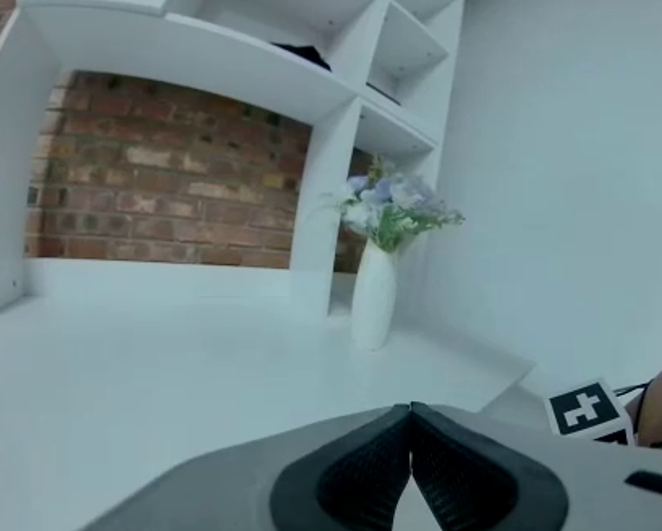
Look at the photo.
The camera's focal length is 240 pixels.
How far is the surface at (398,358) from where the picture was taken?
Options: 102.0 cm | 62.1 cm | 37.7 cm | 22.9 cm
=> 37.7 cm
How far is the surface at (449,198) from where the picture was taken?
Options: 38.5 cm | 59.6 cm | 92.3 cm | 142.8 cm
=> 92.3 cm
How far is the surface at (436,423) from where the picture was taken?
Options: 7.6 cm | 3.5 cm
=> 7.6 cm
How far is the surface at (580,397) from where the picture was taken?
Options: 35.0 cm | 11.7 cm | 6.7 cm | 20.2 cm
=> 11.7 cm
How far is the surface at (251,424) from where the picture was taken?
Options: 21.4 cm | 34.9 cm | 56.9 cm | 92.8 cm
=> 21.4 cm
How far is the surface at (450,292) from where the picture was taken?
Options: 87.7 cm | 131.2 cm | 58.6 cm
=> 87.7 cm
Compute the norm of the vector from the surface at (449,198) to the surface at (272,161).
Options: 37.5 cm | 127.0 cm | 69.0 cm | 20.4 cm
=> 69.0 cm
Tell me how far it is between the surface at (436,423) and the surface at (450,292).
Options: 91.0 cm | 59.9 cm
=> 91.0 cm
